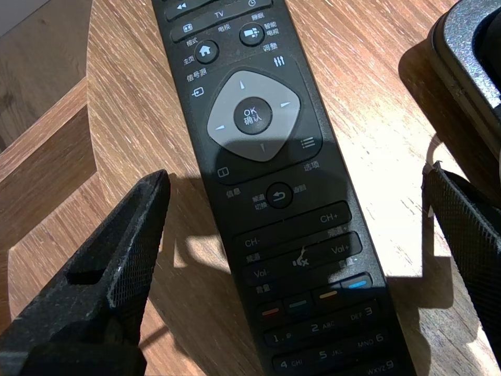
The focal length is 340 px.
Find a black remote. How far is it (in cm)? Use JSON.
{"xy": [302, 259], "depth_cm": 11.0}
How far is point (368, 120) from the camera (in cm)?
12.3
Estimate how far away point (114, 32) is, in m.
0.134
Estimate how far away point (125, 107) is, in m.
0.133
